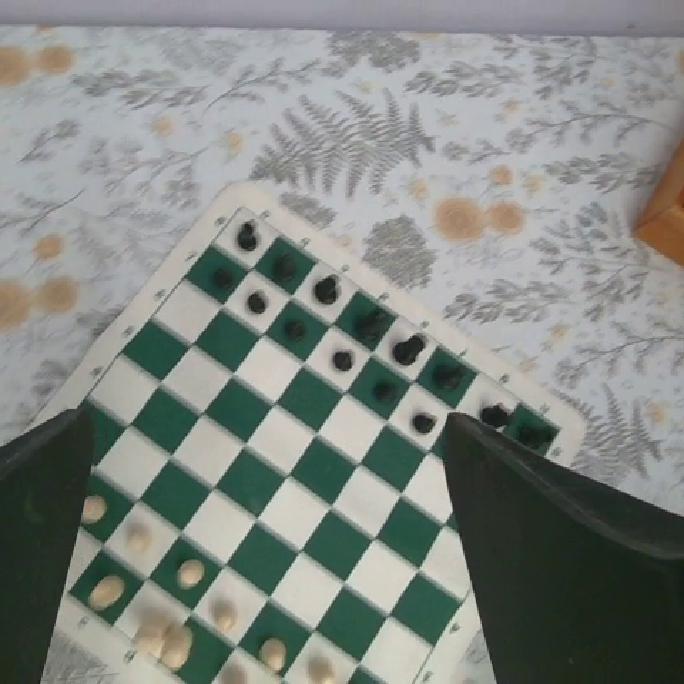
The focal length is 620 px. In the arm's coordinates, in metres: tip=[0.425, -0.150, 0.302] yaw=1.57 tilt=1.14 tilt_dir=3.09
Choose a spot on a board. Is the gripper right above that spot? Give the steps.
Board: pixel (270, 469)
Where the gripper would land: (230, 481)
Gap right in the picture ≈ 0.027 m
Gap up in the picture ≈ 0.009 m
Picture right, in the arm's axes = (cos(yaw), sin(yaw)) = (cos(1.57), sin(1.57)) = (0.001, 1.000)
Picture up, in the arm's axes = (-sin(yaw), cos(yaw)) = (-1.000, 0.001)
Move = gap right × picture right + gap up × picture up = 0.027 × (0.001, 1.000) + 0.009 × (-1.000, 0.001) = (-0.009, 0.027) m
New position = tip + move = (0.425, -0.150) + (-0.009, 0.027) = (0.416, -0.123) m
Length of the move = √((-0.009)² + 0.027²) = 0.028 m
Lined up (within 0.02 m)? 0.028 ≥ 0.02, so no
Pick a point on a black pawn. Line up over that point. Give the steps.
Black pawn: pixel (328, 285)
Where the gripper would land: (230, 481)
Gap right in the picture ≈ 0.069 m
Gap up in the picture ≈ 0.145 m
Picture right, in the arm's axes = (cos(yaw), sin(yaw)) = (cos(1.57), sin(1.57)) = (0.001, 1.000)
Picture up, in the arm's axes = (-sin(yaw), cos(yaw)) = (-1.000, 0.001)
Move = gap right × picture right + gap up × picture up = 0.069 × (0.001, 1.000) + 0.145 × (-1.000, 0.001) = (-0.145, 0.069) m
New position = tip + move = (0.425, -0.150) + (-0.145, 0.069) = (0.280, -0.081) m
Length of the move = √((-0.145)² + 0.069²) = 0.161 m
Lined up before moving (within 0.02 m)? 0.161 ≥ 0.02, so no
